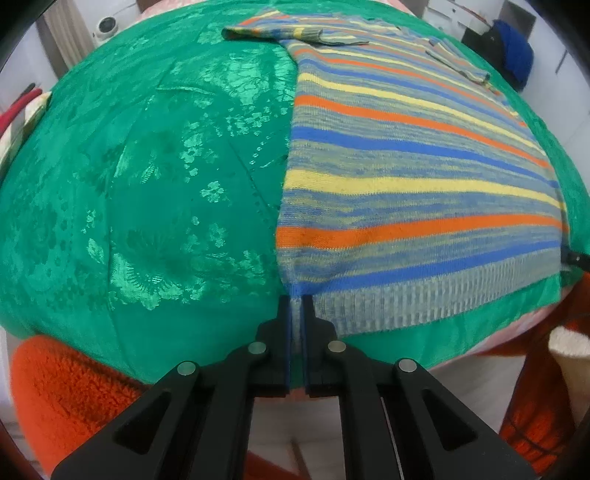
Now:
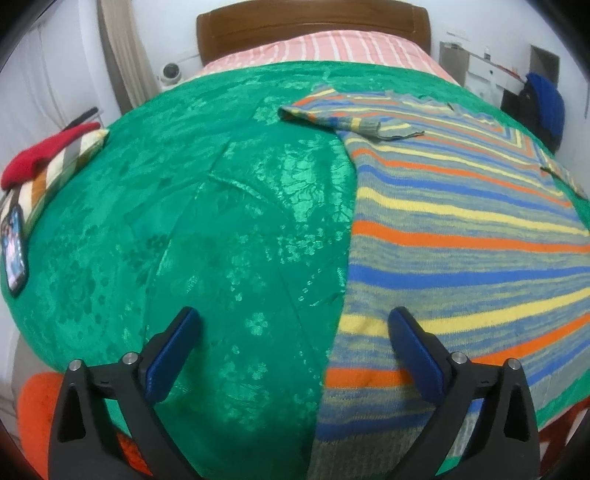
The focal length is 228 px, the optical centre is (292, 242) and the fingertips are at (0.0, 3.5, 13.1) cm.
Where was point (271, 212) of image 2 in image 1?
[219, 101]
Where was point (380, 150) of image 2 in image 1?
[322, 52]
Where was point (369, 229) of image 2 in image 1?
[310, 101]
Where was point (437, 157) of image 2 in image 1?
[381, 60]
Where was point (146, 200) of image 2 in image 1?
[98, 126]
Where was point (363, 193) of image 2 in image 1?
[304, 77]
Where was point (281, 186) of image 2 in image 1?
[227, 82]
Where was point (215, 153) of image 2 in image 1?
[162, 72]
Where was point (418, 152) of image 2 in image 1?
[362, 55]
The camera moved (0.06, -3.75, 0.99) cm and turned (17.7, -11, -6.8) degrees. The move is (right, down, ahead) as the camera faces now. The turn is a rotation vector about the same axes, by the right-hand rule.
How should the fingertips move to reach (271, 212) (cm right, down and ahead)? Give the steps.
In image 1: (219, 101)
Lens distortion: too large to triangulate
Depth ≈ 15.6 cm
Right of the camera = (x - centre x) × depth / focal length = (271 - 292) × 15.6 / 228 = -1.4 cm
Down from the camera = (y - centre y) × depth / focal length = (212 - 242) × 15.6 / 228 = -2.1 cm
Offset = (right, down, depth) - fingertips = (-1.4, -2.1, 15.6) - (0.0, 3.5, 13.1) = (-1.4, -5.6, 2.5) cm
Is that point where the fingertips would close? no
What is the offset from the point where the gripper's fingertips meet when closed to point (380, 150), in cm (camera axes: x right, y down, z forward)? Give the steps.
In image 1: (322, 52)
Lens distortion: too large to triangulate
Depth ≈ 20.3 cm
Right of the camera ≈ 8.8 cm
Down from the camera ≈ -9.2 cm
Offset = (right, down, depth) - fingertips = (8.8, -9.2, 20.3) - (0.0, 3.5, 13.1) = (8.8, -12.7, 7.2) cm
Is that point where the fingertips would close? no
